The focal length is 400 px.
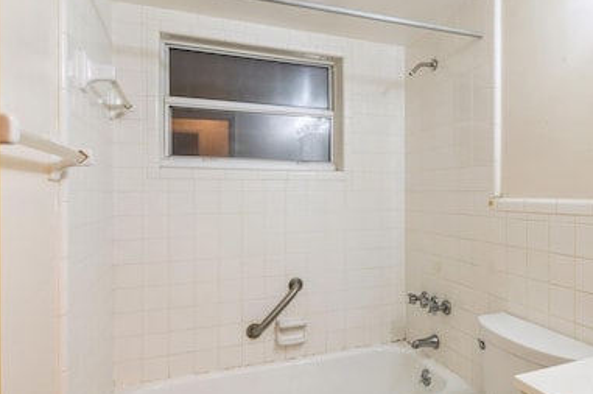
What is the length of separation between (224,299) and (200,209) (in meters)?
0.49

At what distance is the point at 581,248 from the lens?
121 centimetres

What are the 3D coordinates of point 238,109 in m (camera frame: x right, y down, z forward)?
(-0.29, -0.48, 2.31)

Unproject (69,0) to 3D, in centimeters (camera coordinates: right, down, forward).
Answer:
(-66, -59, 137)

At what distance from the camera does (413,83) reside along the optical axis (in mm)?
2340

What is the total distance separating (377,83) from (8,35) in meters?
1.87

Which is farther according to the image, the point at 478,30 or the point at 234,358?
the point at 234,358

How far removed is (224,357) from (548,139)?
6.21ft

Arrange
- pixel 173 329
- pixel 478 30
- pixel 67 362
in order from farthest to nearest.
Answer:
pixel 173 329
pixel 478 30
pixel 67 362

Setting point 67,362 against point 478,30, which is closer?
point 67,362

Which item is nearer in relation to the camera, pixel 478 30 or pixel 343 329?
pixel 478 30

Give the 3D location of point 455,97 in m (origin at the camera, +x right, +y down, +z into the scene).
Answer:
(0.82, -0.51, 1.95)

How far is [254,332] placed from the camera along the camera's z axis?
87.3 inches

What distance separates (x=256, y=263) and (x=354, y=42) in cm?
140

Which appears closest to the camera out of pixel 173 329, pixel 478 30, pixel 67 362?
pixel 67 362

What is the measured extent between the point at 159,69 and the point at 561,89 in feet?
6.15

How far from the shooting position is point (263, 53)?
2363mm

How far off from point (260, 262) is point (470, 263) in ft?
3.66

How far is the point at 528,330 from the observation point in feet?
4.40

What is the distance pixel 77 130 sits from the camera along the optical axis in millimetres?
1463

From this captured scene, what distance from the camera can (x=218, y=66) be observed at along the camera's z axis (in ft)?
7.63

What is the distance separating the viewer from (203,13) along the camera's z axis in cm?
221

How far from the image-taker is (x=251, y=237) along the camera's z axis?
2.26 m
